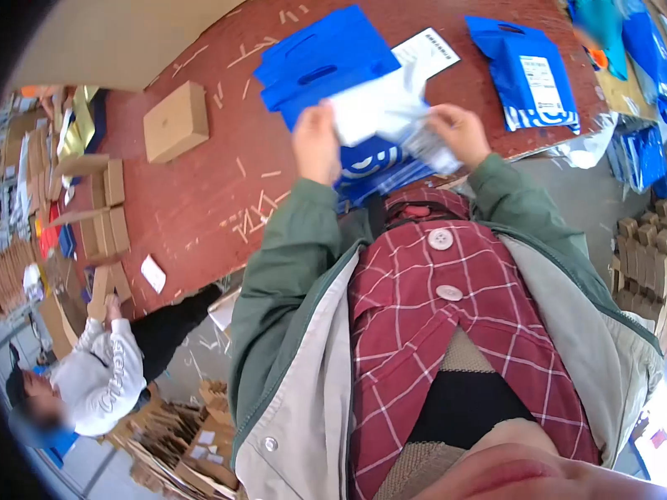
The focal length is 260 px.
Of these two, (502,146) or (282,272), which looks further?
(502,146)

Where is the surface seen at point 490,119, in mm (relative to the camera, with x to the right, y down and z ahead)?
(325, -279, 414)

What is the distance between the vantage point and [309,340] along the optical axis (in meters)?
0.189

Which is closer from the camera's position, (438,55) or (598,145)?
(438,55)

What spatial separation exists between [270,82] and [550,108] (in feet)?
1.995

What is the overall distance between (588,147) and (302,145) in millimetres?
1344

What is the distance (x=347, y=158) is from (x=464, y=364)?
371 mm

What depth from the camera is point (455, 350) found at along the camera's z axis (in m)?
0.164

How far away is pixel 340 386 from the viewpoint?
0.533 feet

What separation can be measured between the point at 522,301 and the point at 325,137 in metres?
0.298

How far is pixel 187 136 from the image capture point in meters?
0.489

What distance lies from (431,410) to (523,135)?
0.567 metres

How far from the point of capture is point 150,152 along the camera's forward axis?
0.538m

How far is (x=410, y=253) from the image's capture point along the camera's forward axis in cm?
24.9

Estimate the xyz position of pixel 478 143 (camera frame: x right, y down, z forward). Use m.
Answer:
(0.205, -0.156, 0.302)

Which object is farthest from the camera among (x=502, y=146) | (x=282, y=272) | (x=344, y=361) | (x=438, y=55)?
(x=502, y=146)

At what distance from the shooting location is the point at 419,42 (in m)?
0.388

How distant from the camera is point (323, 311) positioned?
0.668ft

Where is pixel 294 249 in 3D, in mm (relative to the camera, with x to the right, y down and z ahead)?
(-51, -1, 332)

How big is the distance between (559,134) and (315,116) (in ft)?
1.826

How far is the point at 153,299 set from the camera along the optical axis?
780 mm

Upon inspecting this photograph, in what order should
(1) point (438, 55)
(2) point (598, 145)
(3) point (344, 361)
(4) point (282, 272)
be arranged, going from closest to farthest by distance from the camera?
(3) point (344, 361) < (4) point (282, 272) < (1) point (438, 55) < (2) point (598, 145)
